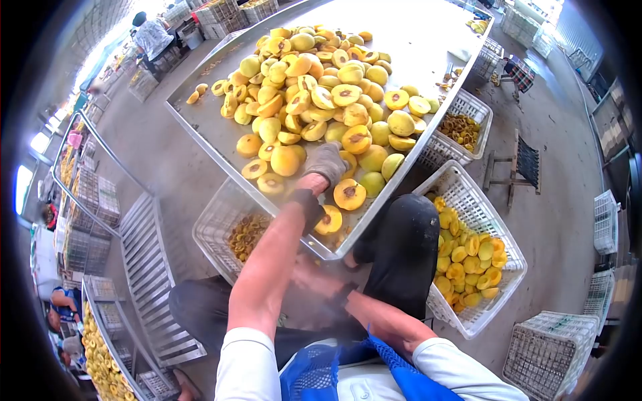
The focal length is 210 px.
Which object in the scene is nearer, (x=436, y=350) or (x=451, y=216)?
(x=436, y=350)

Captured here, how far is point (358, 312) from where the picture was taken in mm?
379

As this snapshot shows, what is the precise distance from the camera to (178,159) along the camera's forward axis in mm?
1097

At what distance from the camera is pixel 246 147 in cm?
52.9

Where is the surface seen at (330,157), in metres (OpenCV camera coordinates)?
(0.000, -0.094, 0.393)

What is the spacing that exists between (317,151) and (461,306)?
2.610ft

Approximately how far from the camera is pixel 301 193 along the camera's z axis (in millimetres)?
353

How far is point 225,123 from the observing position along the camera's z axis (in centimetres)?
60.5

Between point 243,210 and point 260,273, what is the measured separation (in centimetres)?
68.1

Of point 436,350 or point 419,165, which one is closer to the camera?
point 436,350

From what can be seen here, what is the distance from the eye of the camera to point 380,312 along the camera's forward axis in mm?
358

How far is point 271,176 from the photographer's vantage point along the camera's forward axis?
0.490m

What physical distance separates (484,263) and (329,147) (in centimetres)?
66.6

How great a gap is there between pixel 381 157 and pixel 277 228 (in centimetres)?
29.4

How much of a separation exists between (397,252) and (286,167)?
0.313m

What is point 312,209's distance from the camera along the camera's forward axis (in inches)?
14.29

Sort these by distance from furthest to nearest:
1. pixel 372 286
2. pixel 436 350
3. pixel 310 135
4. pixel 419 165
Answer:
pixel 419 165, pixel 310 135, pixel 372 286, pixel 436 350

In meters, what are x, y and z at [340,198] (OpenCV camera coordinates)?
(0.021, -0.016, 0.448)

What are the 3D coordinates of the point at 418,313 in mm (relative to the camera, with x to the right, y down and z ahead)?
(201, 246, 392)

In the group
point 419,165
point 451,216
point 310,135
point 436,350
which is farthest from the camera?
point 419,165

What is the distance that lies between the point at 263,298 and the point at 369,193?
31.9cm

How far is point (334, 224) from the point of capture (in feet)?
1.438
